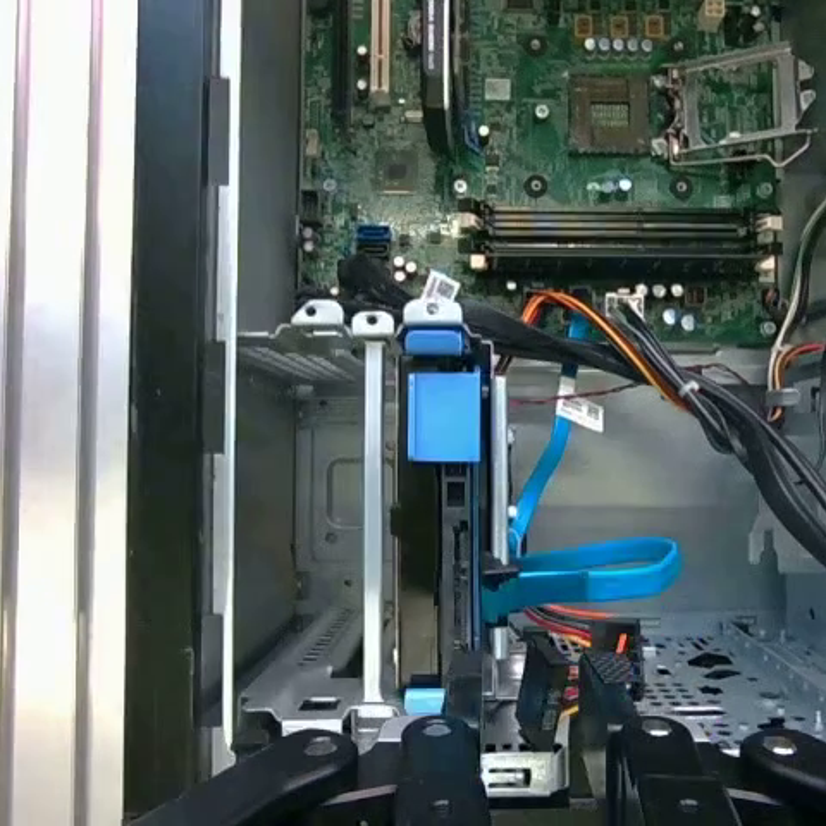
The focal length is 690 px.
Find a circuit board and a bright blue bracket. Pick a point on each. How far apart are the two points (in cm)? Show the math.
Circuit board: pixel (561, 110), depth ≈ 35.1 cm
Bright blue bracket: pixel (654, 560), depth ≈ 21.8 cm
Gap across the image ≈ 20.6 cm
Depth gap = 35.1 − 21.8 = 13.3 cm
Straight-line distance = √(gap across the image² + depth gap²) = √(20.6² + 13.3²) = 24.5 cm
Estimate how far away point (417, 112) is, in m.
0.346
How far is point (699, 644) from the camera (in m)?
0.334
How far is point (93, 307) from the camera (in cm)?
35.9
